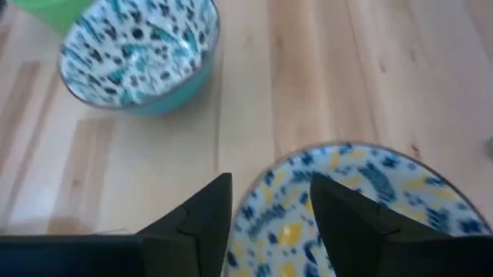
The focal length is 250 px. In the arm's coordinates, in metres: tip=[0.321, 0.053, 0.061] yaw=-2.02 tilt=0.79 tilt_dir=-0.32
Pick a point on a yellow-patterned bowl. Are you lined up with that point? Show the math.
Yellow-patterned bowl: pixel (290, 206)
Where the gripper would land if lowered straight down: (276, 207)
Offset right in the picture ≈ 0.009 m
Offset up in the picture ≈ 0.000 m
Picture right, in the arm's axes = (cos(yaw), sin(yaw)) = (cos(-2.02), sin(-2.02)) = (-0.434, -0.901)
Picture up, in the arm's axes = (-sin(yaw), cos(yaw)) = (0.901, -0.434)
Move = offset right * picture right + offset up * picture up = 0.009 * (-0.434, -0.901) + 0.000 * (0.901, -0.434) = (-0.004, -0.008) m
Target = tip + move = (0.321, 0.053) + (-0.004, -0.008) = (0.317, 0.045) m
Length of the move = sqrt((-0.004)^2 + (-0.008)^2) = 0.009 m
Lined up (within 0.02 m)? 0.009 < 0.02, so yes
